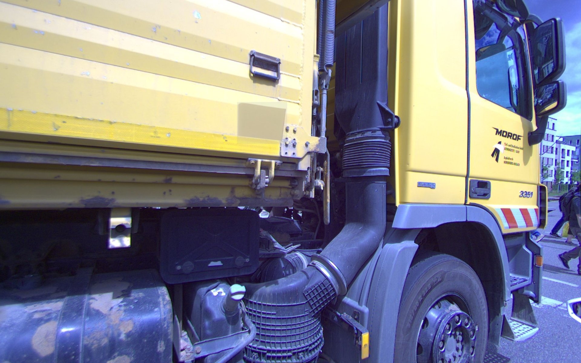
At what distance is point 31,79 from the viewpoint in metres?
1.03

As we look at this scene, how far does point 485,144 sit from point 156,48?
6.66ft

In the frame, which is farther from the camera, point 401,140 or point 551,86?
point 551,86

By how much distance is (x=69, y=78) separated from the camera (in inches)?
42.7

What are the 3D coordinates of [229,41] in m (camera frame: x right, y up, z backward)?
(-0.23, 0.50, -1.09)

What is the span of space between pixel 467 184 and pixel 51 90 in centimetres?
215

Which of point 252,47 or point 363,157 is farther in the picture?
point 363,157

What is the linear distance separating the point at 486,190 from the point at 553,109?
0.80 m

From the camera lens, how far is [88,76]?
112 cm

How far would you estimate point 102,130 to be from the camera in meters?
1.16

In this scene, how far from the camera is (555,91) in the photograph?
82.1 inches

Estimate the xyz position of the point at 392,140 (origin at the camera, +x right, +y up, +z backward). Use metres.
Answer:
(0.56, 0.23, -1.67)

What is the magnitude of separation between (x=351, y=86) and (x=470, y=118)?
79cm

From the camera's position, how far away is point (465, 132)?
6.18 ft

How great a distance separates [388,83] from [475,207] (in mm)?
1108

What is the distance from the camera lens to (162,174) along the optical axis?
3.31ft

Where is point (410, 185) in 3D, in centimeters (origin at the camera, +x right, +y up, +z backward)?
(57, -1, -144)

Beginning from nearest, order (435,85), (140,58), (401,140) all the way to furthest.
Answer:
(140,58) < (435,85) < (401,140)

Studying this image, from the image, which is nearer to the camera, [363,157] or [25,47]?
[25,47]

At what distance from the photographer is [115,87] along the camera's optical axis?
1.18m

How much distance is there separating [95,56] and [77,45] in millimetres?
62

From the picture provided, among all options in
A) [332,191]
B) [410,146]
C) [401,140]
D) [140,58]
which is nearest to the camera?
[140,58]

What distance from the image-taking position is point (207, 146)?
4.60ft
